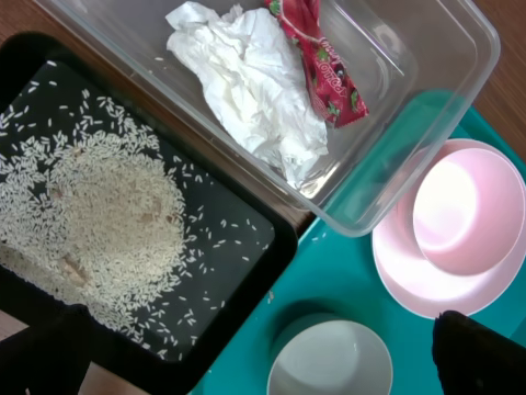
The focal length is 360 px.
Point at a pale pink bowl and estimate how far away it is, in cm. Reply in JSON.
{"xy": [469, 198], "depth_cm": 37.8}
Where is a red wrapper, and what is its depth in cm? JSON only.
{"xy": [335, 99], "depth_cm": 28.8}
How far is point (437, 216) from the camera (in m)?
0.374
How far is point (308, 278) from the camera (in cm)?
35.6
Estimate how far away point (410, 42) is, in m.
0.326
